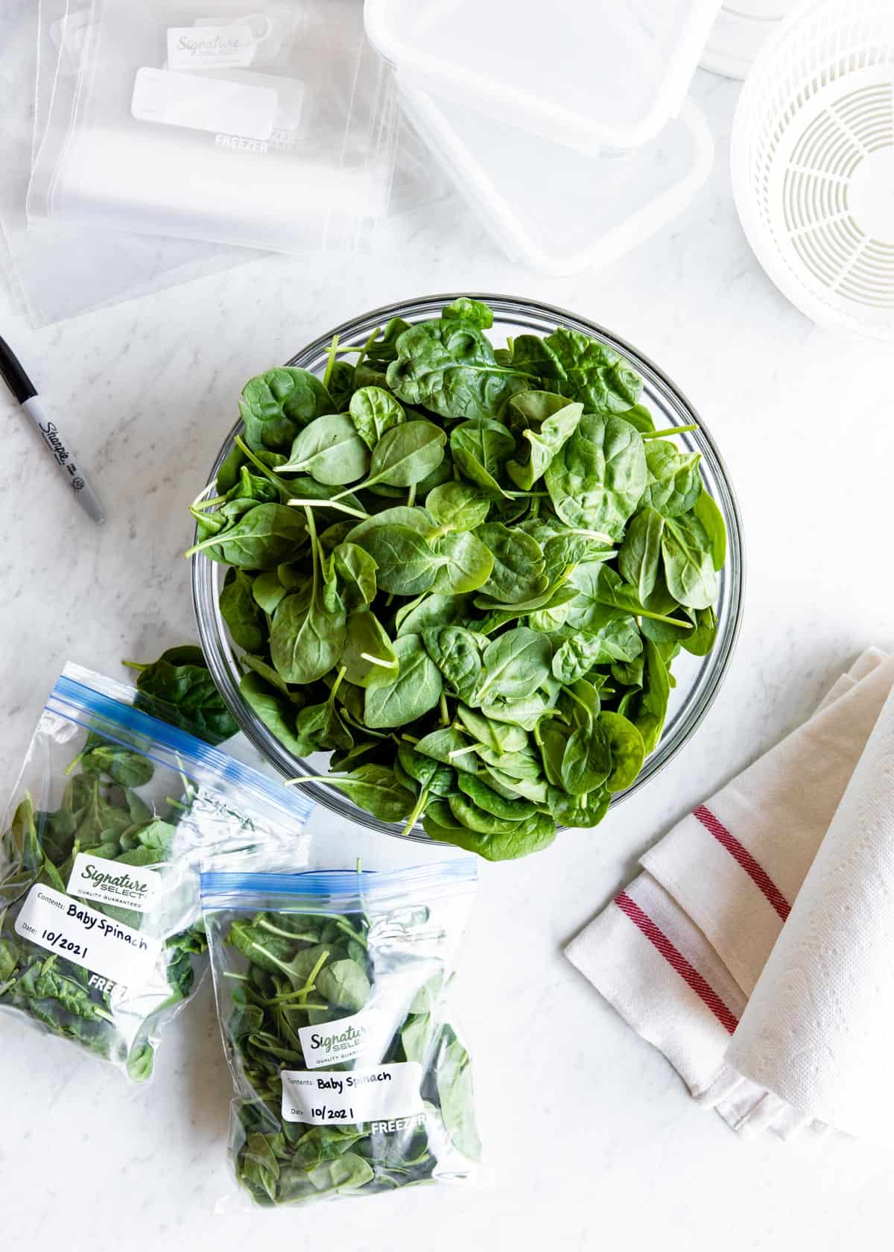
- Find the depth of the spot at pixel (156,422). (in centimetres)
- 106.5 centimeters
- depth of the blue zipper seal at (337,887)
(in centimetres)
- 100.4 centimeters
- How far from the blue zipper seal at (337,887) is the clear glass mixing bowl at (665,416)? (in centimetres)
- 34.8 centimeters
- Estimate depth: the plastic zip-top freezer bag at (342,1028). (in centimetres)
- 95.7 centimeters
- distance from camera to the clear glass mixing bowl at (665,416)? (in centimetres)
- 99.2 centimeters
